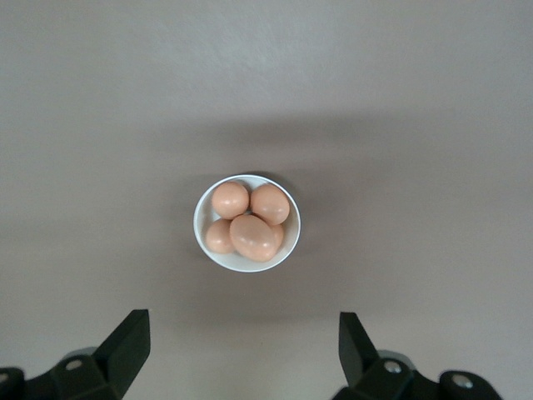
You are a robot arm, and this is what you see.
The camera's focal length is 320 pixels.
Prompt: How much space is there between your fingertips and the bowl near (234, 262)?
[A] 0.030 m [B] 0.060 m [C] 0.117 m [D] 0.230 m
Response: D

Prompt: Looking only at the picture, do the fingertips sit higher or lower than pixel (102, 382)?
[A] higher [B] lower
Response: A

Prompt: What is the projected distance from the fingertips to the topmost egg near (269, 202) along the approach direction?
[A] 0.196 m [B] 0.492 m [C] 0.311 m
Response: A

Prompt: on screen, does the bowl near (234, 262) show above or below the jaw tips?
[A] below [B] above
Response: B

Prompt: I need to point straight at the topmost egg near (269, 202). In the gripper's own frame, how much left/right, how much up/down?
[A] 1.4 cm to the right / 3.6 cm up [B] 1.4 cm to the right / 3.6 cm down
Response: A

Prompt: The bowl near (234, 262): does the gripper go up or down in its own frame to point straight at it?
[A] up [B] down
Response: B

